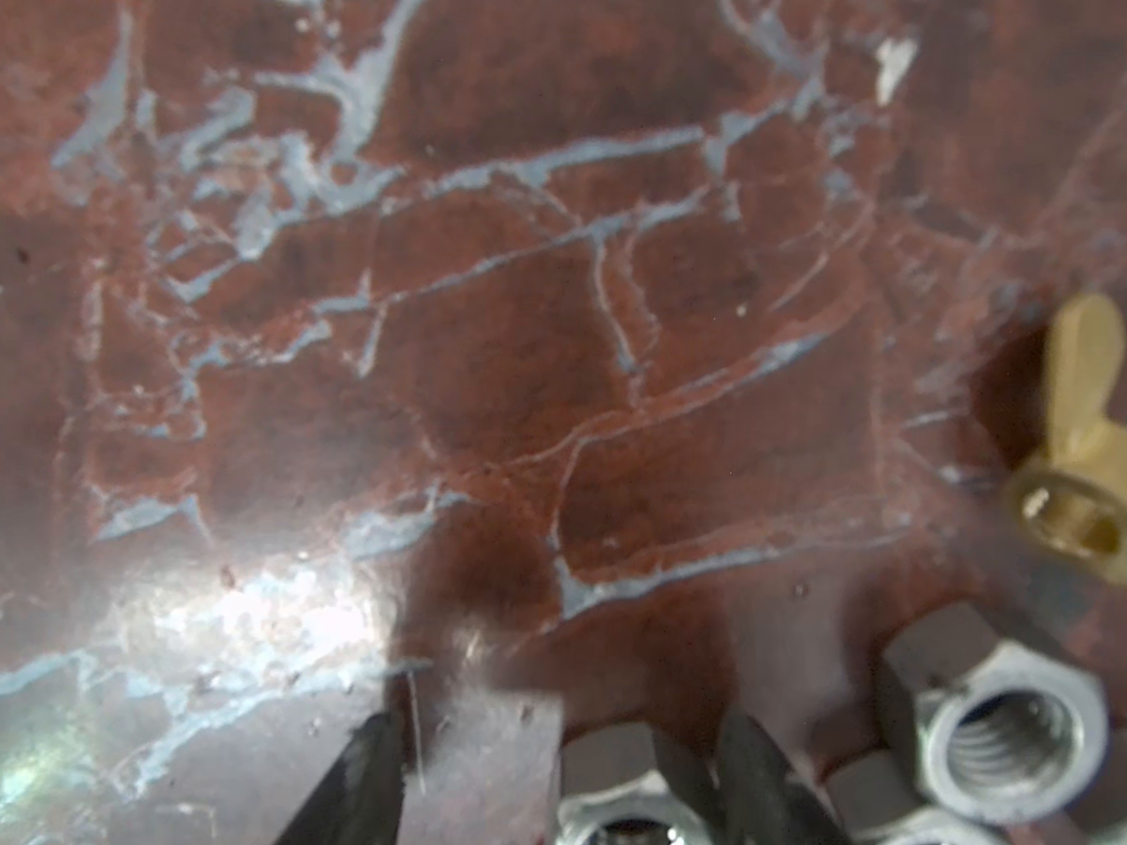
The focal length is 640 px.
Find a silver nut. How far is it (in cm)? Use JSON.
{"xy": [1034, 708], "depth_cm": 8.7}
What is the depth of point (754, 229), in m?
0.079
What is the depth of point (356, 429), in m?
0.086
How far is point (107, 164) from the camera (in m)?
0.078
